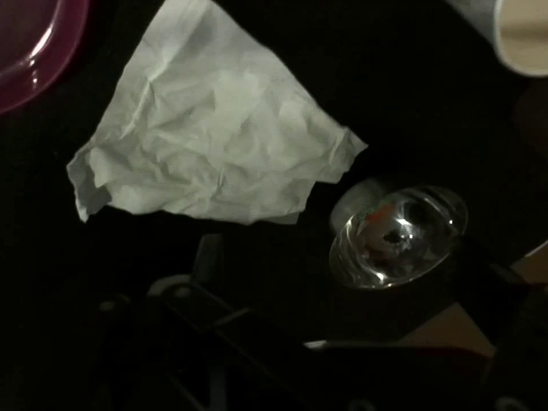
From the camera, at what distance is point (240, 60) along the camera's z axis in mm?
271

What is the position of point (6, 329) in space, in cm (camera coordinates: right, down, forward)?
(-25.7, 12.0, 39.2)

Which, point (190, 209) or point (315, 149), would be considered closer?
point (315, 149)

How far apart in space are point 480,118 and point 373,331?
318 mm

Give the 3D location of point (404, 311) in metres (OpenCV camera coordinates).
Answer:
(0.168, 0.138, 0.548)

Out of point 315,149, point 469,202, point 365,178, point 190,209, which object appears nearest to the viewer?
point 315,149

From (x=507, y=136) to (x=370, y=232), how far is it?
0.152m

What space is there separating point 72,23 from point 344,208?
0.232m

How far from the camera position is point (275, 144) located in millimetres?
309

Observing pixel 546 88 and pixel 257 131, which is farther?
pixel 546 88

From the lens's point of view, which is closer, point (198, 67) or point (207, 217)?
point (198, 67)

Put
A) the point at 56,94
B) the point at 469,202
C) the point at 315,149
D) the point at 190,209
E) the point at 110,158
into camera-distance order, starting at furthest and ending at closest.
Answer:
the point at 469,202
the point at 190,209
the point at 315,149
the point at 110,158
the point at 56,94

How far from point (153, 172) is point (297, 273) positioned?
7.87 inches

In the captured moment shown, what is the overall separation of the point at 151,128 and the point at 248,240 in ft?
0.510

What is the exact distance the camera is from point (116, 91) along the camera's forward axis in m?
0.252

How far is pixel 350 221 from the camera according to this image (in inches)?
13.49

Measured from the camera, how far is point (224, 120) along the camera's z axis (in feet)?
0.975

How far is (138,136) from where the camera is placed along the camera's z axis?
283 millimetres

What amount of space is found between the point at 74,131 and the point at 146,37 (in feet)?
0.290

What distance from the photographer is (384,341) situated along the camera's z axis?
59.2 cm

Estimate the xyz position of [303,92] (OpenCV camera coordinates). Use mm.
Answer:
(21, -79, 295)

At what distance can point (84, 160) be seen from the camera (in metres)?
0.283

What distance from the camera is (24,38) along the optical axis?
236 millimetres
